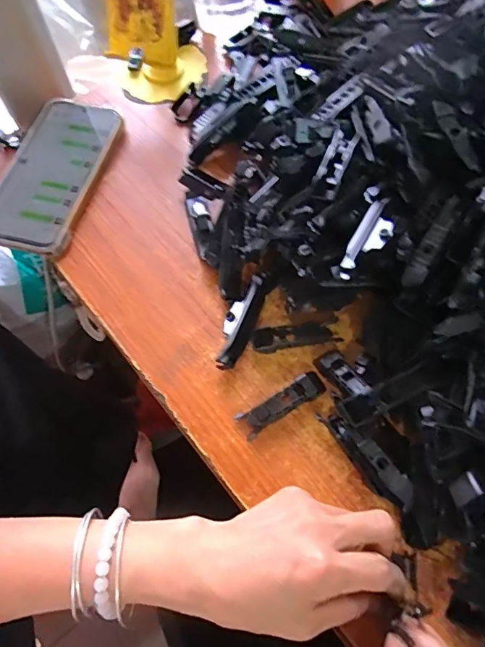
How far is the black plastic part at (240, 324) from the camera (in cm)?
35.4
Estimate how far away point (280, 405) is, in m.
0.322
